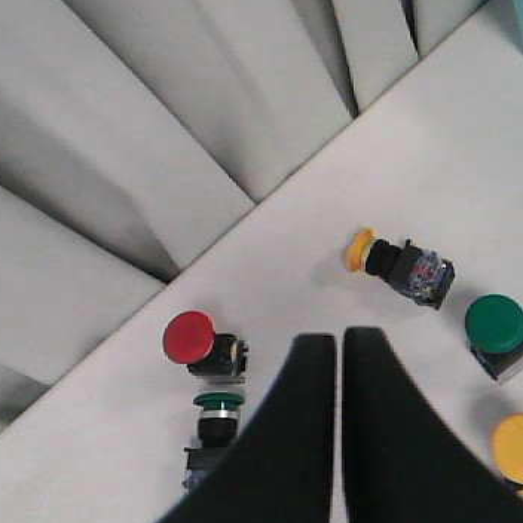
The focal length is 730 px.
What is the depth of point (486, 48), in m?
0.662
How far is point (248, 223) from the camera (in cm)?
64.4
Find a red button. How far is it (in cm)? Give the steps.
Pixel: (187, 336)
Opposite edges: (188, 311), (188, 363)
Size in the image = 363 - 311 = 52 px
Real size ≈ 3.7 cm
Distance from the camera = focal length · real size / size in the image = 730 · 3.7 / 52 = 51.9 cm
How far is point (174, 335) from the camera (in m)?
0.523
